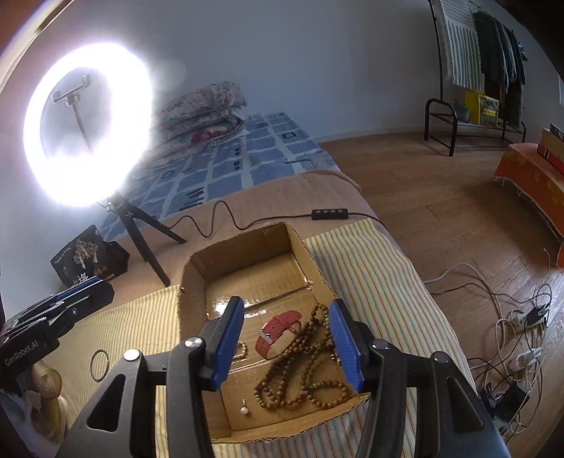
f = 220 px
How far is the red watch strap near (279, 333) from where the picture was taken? Close to 8.1 inches.
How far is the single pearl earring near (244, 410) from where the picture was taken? Close to 7.4 inches.
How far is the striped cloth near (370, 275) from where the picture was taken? Close to 11.6 inches.
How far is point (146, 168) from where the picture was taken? Close to 37.7 inches.
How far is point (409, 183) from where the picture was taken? Close to 38.3 inches.
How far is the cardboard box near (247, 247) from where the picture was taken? Close to 13.0 inches.
